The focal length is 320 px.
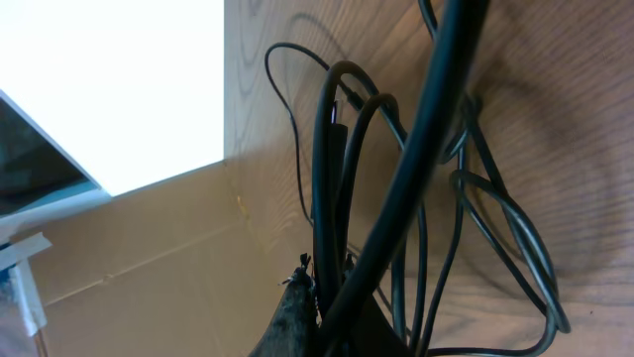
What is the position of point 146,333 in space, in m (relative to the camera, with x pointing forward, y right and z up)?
(0.854, -0.450, -0.419)

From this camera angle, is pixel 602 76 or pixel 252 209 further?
pixel 252 209

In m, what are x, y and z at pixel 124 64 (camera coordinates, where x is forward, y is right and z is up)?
(0.558, -0.332, 0.196)

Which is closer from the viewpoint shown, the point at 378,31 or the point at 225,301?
the point at 378,31

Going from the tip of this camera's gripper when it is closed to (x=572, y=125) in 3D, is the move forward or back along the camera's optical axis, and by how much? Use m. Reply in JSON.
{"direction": "forward", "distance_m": 0.052}

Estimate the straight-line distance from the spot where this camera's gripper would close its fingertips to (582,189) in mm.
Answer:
144

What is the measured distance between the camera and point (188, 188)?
3.322ft

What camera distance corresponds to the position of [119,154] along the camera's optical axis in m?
0.795

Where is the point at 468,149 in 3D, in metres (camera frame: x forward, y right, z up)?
(0.202, 0.097, 0.018)

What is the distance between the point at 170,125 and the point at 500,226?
0.755m

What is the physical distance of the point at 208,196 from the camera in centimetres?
102.1

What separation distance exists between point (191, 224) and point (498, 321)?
90.4 cm

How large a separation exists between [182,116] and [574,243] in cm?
77.0

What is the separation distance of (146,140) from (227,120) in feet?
0.667

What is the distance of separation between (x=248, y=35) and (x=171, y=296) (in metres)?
0.754

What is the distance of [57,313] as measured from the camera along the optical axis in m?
0.827

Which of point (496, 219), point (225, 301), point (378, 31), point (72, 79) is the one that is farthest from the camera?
point (225, 301)

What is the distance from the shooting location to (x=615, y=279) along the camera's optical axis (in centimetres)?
15.4

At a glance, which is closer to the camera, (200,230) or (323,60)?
(323,60)

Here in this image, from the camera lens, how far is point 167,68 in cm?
60.9

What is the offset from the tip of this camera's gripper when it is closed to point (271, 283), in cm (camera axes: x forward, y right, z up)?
(88.7, -12.9, -28.9)

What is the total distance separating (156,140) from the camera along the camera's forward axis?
2.639 ft

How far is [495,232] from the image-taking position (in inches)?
8.09

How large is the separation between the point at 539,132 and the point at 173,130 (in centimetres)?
79.6

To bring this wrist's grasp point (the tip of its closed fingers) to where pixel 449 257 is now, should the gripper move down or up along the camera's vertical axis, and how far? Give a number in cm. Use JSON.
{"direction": "down", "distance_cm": 2.7}

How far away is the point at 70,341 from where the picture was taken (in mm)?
815

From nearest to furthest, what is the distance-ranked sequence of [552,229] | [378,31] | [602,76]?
[602,76], [552,229], [378,31]
